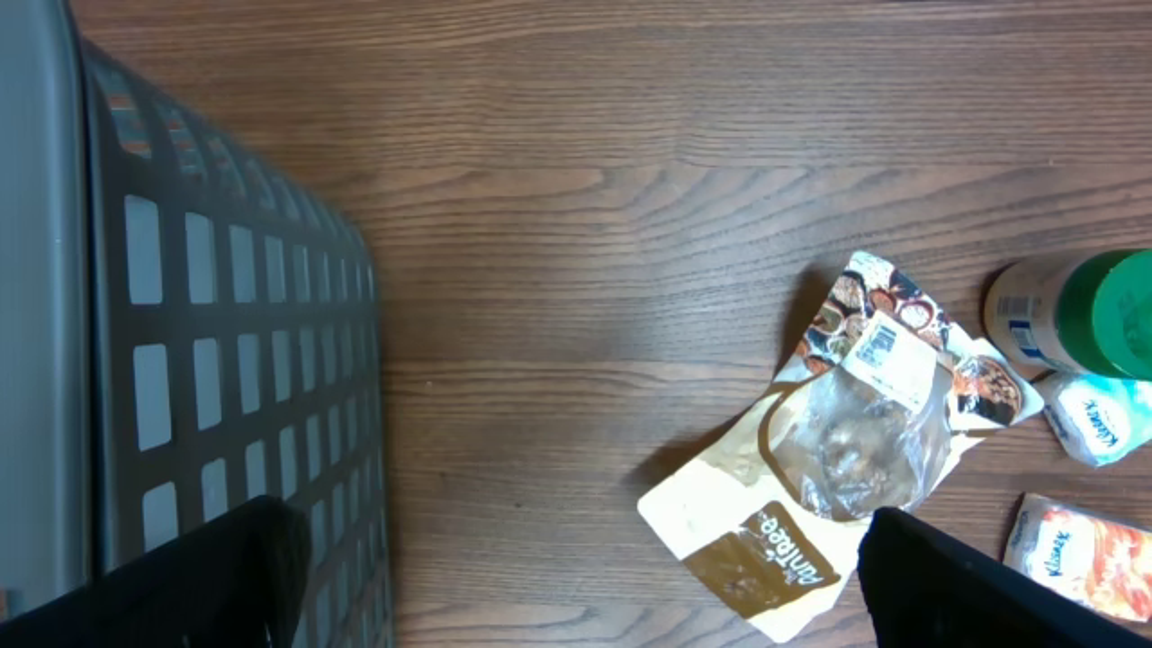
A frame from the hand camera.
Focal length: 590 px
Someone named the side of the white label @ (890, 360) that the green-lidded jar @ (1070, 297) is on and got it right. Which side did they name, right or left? right
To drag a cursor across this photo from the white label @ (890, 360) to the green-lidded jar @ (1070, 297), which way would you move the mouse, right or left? right
